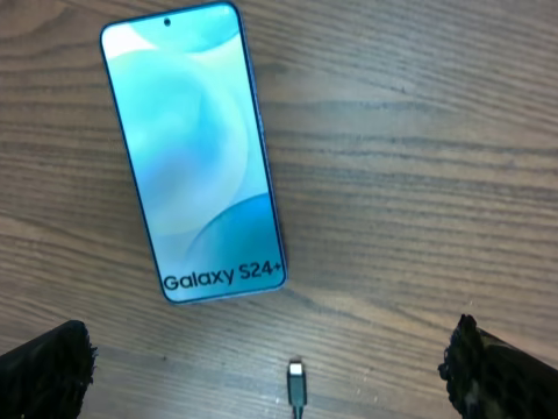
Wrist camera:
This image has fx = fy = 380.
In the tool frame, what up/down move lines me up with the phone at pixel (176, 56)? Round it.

Go 6 centimeters up.

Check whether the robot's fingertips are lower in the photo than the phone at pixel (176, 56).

Yes.

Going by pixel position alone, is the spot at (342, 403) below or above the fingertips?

The spot at (342, 403) appears below the fingertips in the picture.

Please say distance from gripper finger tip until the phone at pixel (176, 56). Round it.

About 16 centimeters from the phone at pixel (176, 56).

